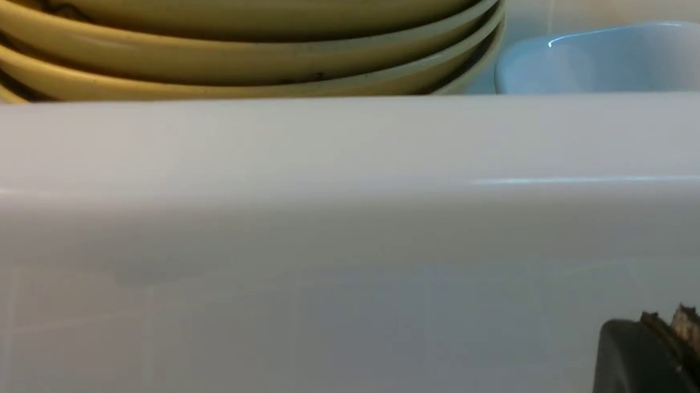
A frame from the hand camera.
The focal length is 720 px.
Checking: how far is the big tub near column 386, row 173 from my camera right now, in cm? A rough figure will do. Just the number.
12

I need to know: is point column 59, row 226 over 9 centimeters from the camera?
yes

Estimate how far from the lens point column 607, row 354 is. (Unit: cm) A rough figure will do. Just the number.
12

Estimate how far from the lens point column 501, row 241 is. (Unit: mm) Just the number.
127

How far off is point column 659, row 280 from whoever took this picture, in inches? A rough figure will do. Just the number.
5

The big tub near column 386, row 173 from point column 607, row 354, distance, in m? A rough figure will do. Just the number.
0.05

